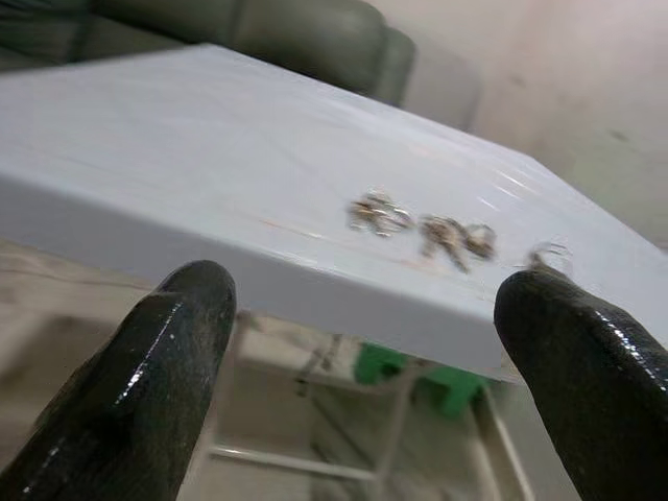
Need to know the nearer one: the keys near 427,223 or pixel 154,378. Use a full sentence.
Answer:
The nearer to the camera, of the keys near 427,223 and pixel 154,378, is pixel 154,378.
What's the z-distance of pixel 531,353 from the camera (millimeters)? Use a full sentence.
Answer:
Pixel 531,353 appears at a camera distance of 86 millimeters.
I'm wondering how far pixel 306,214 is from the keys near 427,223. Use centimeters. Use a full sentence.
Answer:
Measured in 3D, the distance from the keys near 427,223 to pixel 306,214 is 11.1 centimeters.
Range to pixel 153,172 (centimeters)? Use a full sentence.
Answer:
From the viewpoint of this photo, pixel 153,172 is 27.1 centimeters away.
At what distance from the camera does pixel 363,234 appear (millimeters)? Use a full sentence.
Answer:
The distance from the camera to pixel 363,234 is 299 millimeters.
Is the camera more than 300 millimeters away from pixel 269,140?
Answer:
Yep
